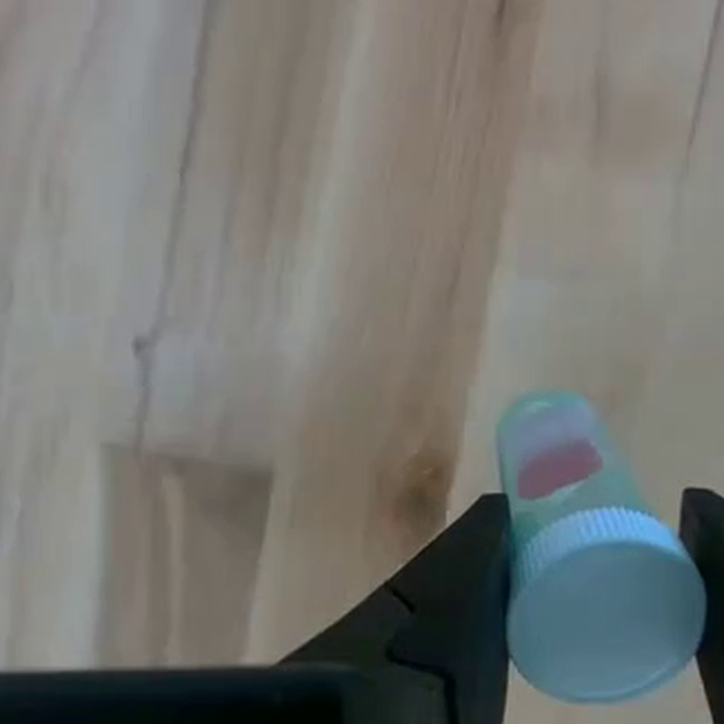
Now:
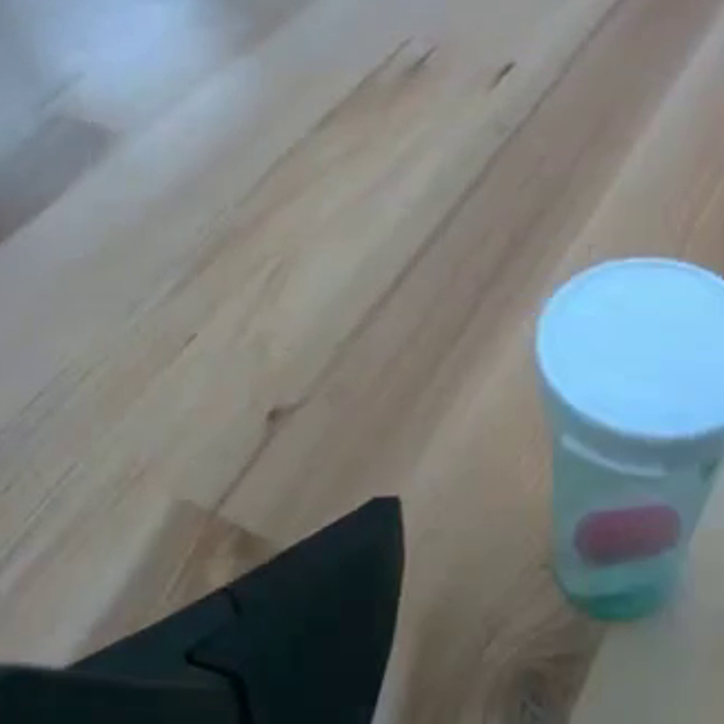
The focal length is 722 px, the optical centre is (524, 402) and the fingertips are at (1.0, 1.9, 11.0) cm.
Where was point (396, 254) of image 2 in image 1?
[170, 128]
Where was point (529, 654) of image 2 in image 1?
[414, 476]
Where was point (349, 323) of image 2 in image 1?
[160, 229]
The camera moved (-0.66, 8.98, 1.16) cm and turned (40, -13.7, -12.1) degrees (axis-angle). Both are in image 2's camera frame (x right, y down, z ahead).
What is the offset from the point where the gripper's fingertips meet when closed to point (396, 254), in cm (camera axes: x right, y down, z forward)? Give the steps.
Match in image 1: (170, 128)
Lens distortion: small
With the camera's turn undone = (170, 128) rotated by (-40, 13.7, 12.1) degrees = (383, 608)
Shift in y = 608 - 254 = 354 px
Pixels from centre = 608 - 402 = 206 px
Depth = (focal length * move down - pixels from centre * move ahead) / shift = (722 * 8.98 - 206 * 1.16) / 354 = (6483.56 - 238.96) / 354 = 6244.6 / 354 = 17.6 cm
Right of the camera = (x - centre x) * depth / focal length = (396 - 524) * 17.6 / 722 = -3.1 cm
Down from the camera = (y - centre y) * depth / focal length = (254 - 402) * 17.6 / 722 = -3.6 cm
Offset = (right, down, depth) - fingertips = (-3.1, -3.6, 17.6) - (1.0, 1.9, 11.0) = (-4.1, -5.5, 6.6) cm
Would closing now pinch that exact spot? no
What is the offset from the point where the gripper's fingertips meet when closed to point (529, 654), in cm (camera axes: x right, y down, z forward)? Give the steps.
Match in image 1: (414, 476)
Lens distortion: small
With the camera's turn undone = (414, 476) rotated by (-40, 13.7, 12.1) degrees = (497, 1117)
Shift in y = 1117 - 654 = 463 px
Pixels from centre = 1117 - 402 = 715 px
Depth = (focal length * move down - pixels from centre * move ahead) / shift = (722 * 8.98 - 715 * 1.16) / 463 = (6483.56 - 829.4) / 463 = 5654.16 / 463 = 12.2 cm
Right of the camera = (x - centre x) * depth / focal length = (529 - 524) * 12.2 / 722 = 0.1 cm
Down from the camera = (y - centre y) * depth / focal length = (654 - 402) * 12.2 / 722 = 4.3 cm
Offset = (right, down, depth) - fingertips = (0.1, 4.3, 12.2) - (1.0, 1.9, 11.0) = (-0.9, 2.4, 1.2) cm
Would closing now pinch that exact spot? no
